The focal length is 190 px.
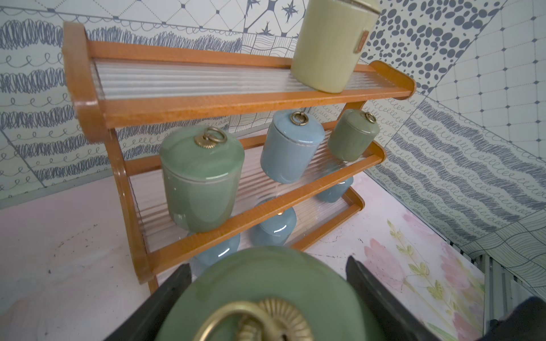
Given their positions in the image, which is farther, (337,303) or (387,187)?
(387,187)

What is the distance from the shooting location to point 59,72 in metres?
0.282

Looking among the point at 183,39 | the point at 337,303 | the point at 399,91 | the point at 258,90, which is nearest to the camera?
the point at 337,303

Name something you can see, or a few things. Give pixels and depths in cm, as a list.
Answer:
- green canister (266, 284): 6.5 cm
- shelf (236, 107): 15.8 cm

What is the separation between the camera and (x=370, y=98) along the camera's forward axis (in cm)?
28.5

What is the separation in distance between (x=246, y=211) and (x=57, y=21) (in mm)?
343

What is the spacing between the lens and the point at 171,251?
0.195 m

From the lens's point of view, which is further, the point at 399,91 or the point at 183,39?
the point at 183,39

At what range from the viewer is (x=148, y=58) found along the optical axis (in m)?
0.175

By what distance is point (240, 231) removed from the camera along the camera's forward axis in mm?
235

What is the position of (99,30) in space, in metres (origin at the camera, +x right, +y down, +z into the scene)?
(-0.251, -0.187, 0.282)

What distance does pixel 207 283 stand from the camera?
0.066 metres

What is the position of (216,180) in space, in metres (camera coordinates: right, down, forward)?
(-0.047, 0.012, 0.172)

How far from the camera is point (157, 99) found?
13.3 cm

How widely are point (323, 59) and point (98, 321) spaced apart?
1.400 ft

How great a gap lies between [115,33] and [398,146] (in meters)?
0.769

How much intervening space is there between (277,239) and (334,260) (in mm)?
176

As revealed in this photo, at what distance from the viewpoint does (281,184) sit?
30.7 centimetres
